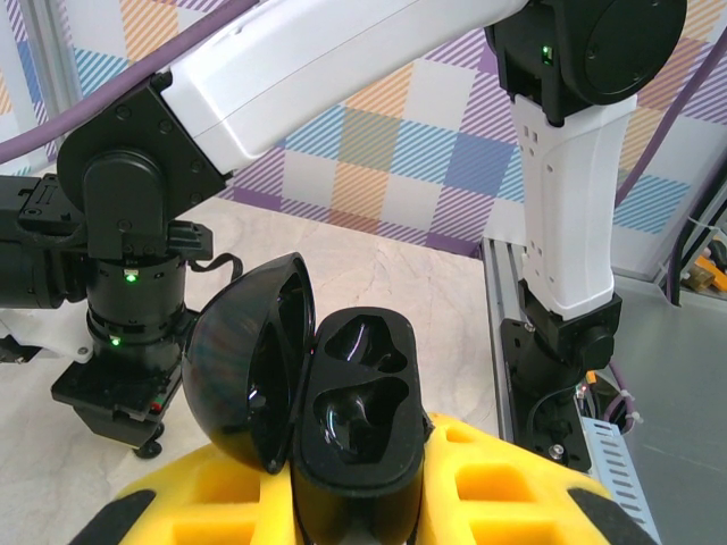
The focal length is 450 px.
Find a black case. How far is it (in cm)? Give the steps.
Position in the image: (268, 383)
Edges: (222, 291), (419, 493)
Size in the image = √((419 - 222)² + (493 - 291)²) = 282 px
True size ≈ 4.9 cm
Depth = focal length × true size / size in the image = 450 × 4.9 / 282 = 7.8 cm
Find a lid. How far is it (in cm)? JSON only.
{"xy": [251, 340], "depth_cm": 7.3}
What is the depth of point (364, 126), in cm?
69.2
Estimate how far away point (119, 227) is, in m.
0.21
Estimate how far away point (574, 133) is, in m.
0.26
